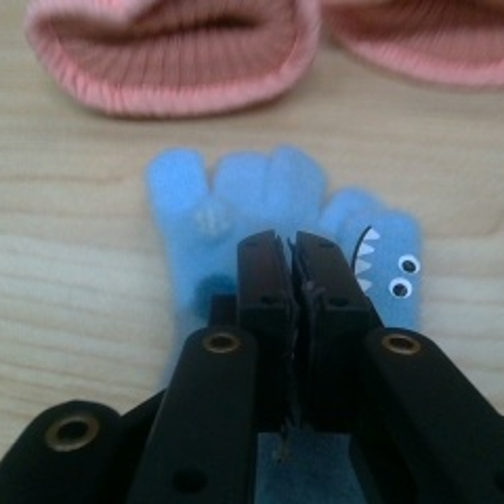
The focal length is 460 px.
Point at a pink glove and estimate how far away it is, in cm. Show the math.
Pixel: (154, 57)
Endpoints: (40, 58), (311, 58)
Apparent size = 311 − 40 = 271 px
True size ≈ 9.3 cm
Distance from the camera = focal length × true size ÷ apparent size = 460 × 9.3 ÷ 271 = 15.8 cm
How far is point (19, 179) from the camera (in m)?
0.164
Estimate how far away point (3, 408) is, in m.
0.125
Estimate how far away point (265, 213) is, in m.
0.116
